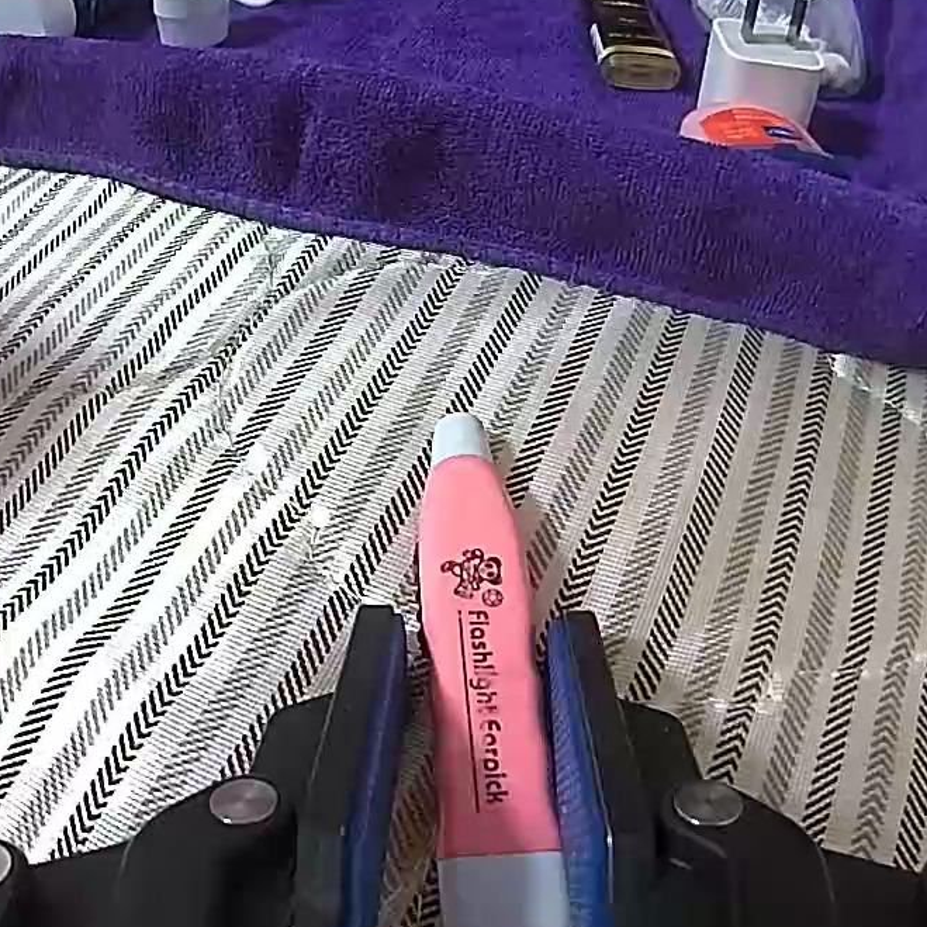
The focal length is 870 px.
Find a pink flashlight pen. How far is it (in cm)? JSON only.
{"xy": [500, 868], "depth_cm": 9.8}
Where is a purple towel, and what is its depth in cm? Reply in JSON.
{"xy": [422, 94], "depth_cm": 16.0}
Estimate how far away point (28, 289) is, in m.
0.177
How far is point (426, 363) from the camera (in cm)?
16.5
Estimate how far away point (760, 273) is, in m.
0.158
